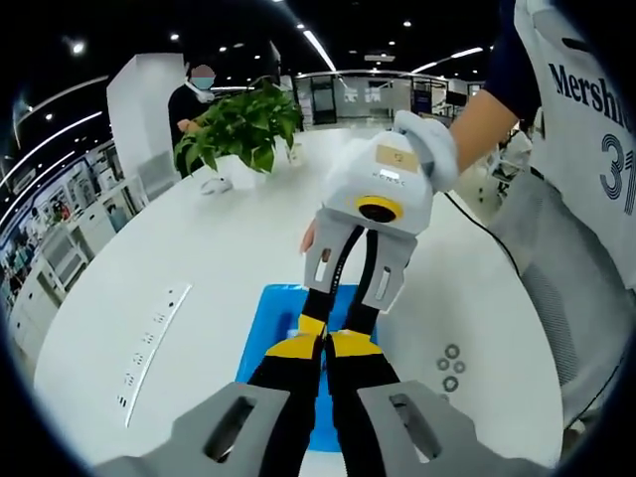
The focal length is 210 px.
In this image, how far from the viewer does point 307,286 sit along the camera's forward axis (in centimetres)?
16.1

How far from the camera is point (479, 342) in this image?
0.18m

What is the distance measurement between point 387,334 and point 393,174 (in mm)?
191

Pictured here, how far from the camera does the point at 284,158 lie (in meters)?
0.90

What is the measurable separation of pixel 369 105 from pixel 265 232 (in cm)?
632.4

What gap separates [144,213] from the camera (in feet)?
2.10

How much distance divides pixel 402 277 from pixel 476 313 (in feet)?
0.57

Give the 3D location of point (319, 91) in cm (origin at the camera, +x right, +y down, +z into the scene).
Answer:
(-3.4, -441.0, 512.0)

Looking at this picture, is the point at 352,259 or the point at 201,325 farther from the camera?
the point at 352,259

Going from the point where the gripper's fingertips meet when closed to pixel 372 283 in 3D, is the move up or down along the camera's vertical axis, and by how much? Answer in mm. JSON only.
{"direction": "up", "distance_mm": 25}

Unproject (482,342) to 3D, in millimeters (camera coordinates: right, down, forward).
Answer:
(202, 128, 178)

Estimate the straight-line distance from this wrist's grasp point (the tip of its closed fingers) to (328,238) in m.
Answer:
0.08

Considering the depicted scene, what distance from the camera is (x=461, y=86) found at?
3.80 meters

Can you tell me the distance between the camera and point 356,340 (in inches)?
3.94

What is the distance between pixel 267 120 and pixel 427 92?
646.3 cm

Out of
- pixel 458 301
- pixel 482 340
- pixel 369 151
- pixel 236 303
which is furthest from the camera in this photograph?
pixel 236 303

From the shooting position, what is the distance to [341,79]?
477.4cm

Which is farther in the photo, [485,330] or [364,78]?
[364,78]

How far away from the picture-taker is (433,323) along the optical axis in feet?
0.72

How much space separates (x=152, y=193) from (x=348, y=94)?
570.8 centimetres

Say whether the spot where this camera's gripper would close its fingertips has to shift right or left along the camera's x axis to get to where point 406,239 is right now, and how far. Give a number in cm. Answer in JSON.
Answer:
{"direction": "right", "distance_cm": 6.6}

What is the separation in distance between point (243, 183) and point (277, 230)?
29.8 centimetres

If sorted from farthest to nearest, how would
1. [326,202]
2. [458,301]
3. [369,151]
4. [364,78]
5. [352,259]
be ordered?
[364,78]
[352,259]
[458,301]
[326,202]
[369,151]

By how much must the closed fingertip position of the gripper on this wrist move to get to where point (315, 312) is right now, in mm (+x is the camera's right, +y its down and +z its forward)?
(-7, -2, 40)

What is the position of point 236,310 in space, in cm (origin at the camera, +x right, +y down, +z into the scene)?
(-11.9, 10.0, 26.6)

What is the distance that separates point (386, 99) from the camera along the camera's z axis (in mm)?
4913

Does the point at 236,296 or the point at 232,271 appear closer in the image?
the point at 236,296
